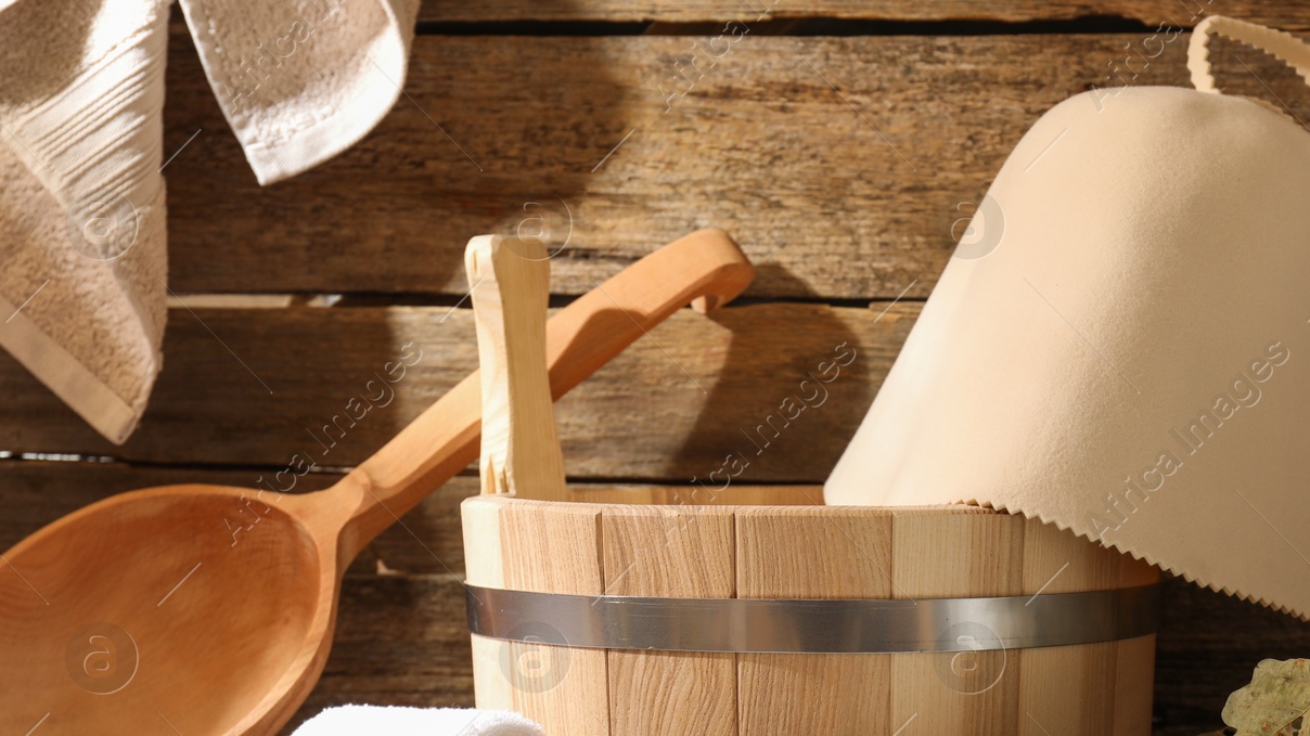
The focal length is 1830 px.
The bucket metal band located at (812, 621) — real length (centimetres)? Answer in a sentence.
Lengthwise, the bucket metal band located at (812, 621) comes in at around 25.4 cm.
how far is it the wooden ladle located at (219, 597) to the bucket metal band located at (812, 621)
[centimetres] Answer in a sentence.
The wooden ladle located at (219, 597) and the bucket metal band located at (812, 621) are 33.3 cm apart.
What distance is the wooden bucket located at (807, 689) from the camera at (centimetres)? Answer in a sentence.
From the lens, the wooden bucket located at (807, 689) is about 67.3 cm away.
